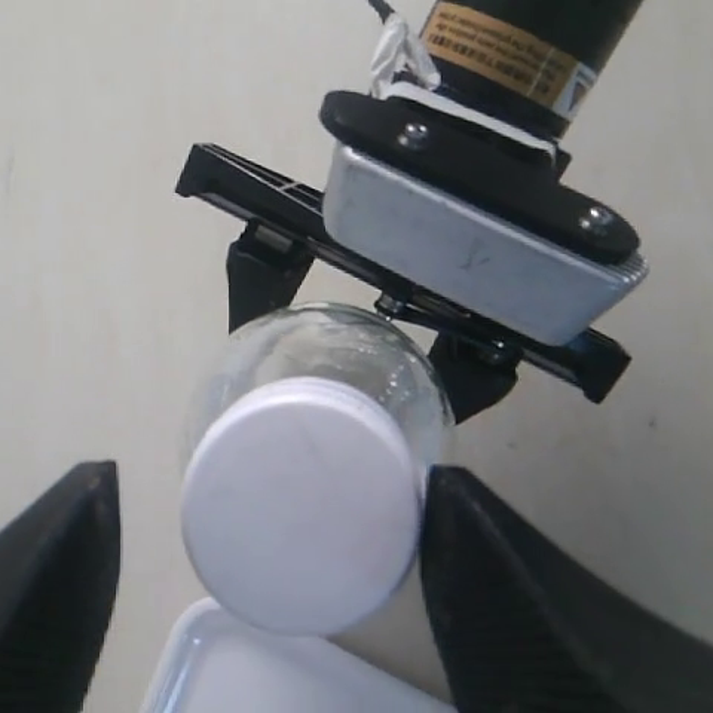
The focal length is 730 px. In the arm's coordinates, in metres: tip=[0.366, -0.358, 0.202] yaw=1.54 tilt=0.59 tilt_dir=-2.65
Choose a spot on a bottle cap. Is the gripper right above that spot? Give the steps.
Bottle cap: at (300, 520)
Where the gripper would land: (280, 518)
Error right in the picture ~ 0.004 m
Error up in the picture ~ 0.000 m
Picture right, in the arm's axes = (cos(yaw), sin(yaw)) = (cos(1.54), sin(1.54)) = (0.031, 1.000)
Picture up, in the arm's axes = (-sin(yaw), cos(yaw)) = (-1.000, 0.031)
Move = error right * picture right + error up * picture up = 0.004 * (0.031, 1.000) + 0.000 * (-1.000, 0.031) = (0.000, 0.004) m
New position = tip + move = (0.366, -0.358) + (0.000, 0.004) = (0.366, -0.354) m
Length of the move = sqrt(0.000**2 + 0.004**2) = 0.004 m
Lined up (within 0.02 m)? 0.004 < 0.02, so yes
